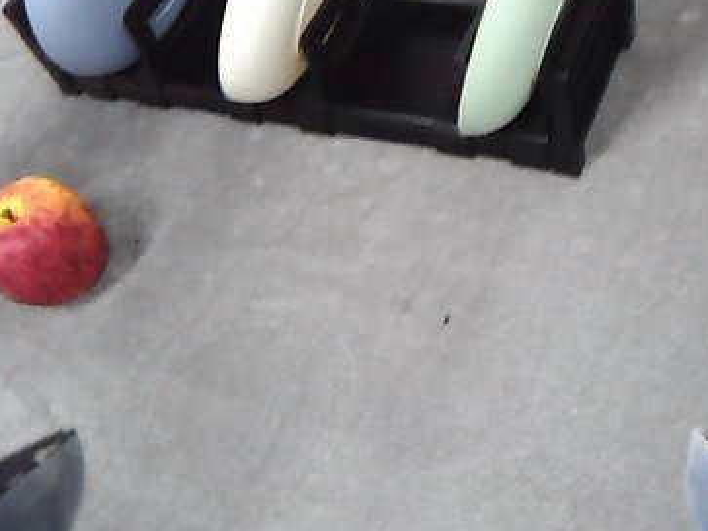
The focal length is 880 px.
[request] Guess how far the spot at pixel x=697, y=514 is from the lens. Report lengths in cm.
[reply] about 12.8 centimetres
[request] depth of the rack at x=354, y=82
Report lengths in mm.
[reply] about 582 millimetres
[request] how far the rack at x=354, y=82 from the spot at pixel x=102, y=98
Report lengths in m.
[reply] about 0.196 metres
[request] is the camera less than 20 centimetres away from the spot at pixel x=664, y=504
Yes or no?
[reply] no
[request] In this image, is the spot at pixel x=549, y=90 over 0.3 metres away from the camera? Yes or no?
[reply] yes
